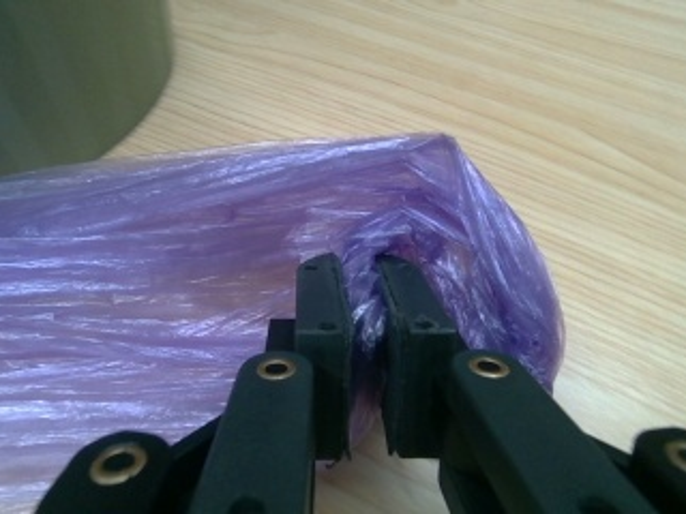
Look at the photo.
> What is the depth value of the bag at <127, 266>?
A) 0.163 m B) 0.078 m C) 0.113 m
C)
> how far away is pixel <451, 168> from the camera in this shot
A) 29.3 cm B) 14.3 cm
B)
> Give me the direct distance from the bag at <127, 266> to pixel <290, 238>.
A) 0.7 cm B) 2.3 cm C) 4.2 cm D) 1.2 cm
C)
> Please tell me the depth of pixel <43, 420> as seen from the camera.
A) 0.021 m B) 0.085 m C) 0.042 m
B)
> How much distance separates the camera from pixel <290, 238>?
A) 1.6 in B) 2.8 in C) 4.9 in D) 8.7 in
C)
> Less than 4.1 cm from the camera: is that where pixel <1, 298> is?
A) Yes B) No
B)
